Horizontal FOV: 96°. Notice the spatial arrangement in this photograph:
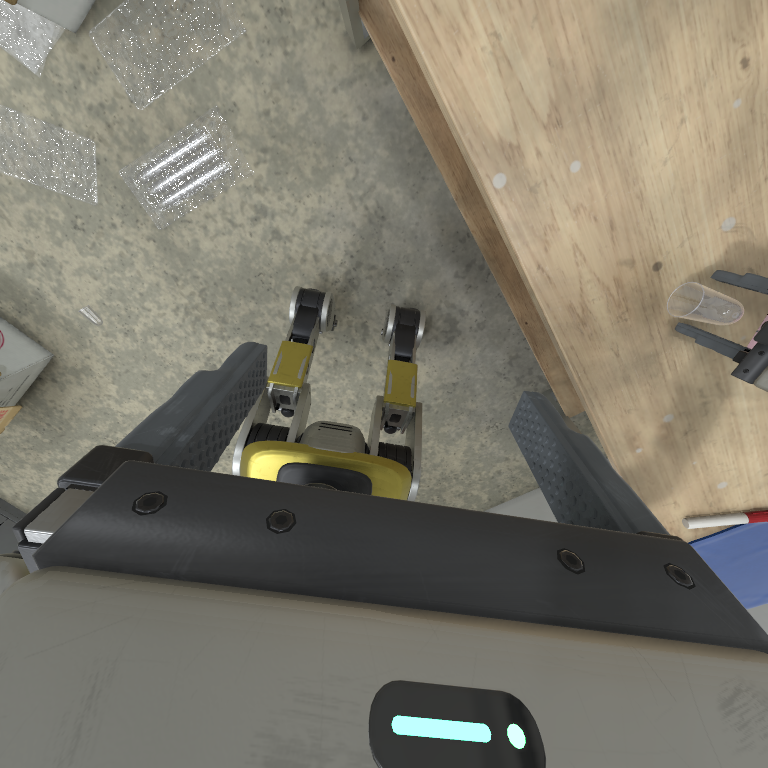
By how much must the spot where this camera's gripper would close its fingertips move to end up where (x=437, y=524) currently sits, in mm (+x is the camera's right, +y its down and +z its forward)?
(5, 24, -90)

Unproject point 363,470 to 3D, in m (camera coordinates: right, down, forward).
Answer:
(-0.034, 0.142, 0.570)

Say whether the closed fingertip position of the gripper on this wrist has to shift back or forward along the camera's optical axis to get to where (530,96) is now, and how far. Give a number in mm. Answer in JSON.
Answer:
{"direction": "forward", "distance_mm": 186}

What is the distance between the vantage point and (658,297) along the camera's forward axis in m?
0.430

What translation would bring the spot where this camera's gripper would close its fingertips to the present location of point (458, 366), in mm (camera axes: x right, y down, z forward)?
(307, -75, 1299)

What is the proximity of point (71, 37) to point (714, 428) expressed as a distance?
1.788 meters

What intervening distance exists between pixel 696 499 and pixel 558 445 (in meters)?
0.694

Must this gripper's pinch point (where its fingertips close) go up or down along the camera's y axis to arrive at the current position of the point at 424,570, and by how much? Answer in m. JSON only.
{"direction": "down", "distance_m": 0.027}

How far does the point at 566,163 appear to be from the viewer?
14.36 inches

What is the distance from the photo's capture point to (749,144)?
35.5 cm

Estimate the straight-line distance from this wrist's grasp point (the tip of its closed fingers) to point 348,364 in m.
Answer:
1.312

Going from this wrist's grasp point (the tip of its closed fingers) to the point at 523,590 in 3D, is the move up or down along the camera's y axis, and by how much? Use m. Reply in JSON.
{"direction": "down", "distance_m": 0.031}

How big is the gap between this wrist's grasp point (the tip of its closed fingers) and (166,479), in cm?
10.3

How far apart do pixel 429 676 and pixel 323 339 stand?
1399 millimetres

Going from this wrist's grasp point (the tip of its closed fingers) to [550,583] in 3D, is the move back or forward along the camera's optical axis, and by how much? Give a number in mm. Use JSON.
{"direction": "back", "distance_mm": 97}

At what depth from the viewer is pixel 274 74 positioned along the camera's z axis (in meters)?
1.009

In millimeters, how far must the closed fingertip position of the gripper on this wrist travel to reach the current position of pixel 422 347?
1278

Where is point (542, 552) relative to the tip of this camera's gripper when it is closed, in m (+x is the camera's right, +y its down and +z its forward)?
(0.023, 0.028, -0.092)

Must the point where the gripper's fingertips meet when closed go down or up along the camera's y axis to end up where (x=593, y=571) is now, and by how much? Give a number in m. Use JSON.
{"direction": "down", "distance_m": 0.031}

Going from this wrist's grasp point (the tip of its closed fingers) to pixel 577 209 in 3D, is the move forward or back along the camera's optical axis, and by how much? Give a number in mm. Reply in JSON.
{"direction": "forward", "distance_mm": 232}
